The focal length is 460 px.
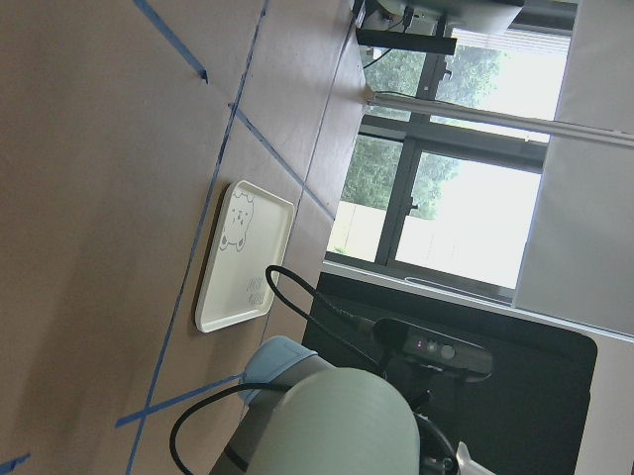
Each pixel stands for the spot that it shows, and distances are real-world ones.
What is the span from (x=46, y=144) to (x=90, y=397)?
26.0cm

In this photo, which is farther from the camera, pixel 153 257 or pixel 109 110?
pixel 153 257

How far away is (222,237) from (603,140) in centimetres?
145.2

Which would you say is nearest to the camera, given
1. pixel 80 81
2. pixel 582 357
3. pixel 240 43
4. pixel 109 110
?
pixel 80 81

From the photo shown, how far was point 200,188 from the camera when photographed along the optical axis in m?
0.573

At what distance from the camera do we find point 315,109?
93.8 cm

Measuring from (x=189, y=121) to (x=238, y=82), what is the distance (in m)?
0.120

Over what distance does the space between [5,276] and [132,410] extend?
0.270 meters

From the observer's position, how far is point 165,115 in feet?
1.532

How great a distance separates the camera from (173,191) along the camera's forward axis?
51.6 cm

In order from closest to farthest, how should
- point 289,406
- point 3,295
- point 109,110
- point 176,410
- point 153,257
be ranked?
1. point 289,406
2. point 3,295
3. point 109,110
4. point 153,257
5. point 176,410

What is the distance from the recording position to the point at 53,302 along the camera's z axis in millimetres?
381

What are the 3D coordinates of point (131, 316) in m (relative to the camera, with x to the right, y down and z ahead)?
(-0.200, 0.082, 0.495)

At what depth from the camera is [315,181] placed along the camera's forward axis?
1.040 meters

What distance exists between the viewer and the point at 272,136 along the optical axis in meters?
0.756

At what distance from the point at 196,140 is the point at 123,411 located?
32.1 centimetres

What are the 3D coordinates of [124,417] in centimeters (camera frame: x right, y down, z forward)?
(-22.1, 20.2, 52.6)

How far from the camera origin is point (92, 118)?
375 millimetres

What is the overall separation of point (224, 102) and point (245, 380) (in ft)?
1.103

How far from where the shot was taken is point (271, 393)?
43.1 cm

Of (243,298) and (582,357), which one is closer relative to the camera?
(243,298)

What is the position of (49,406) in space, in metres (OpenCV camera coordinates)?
(-0.236, 0.146, 0.404)

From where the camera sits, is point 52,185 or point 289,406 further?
point 52,185
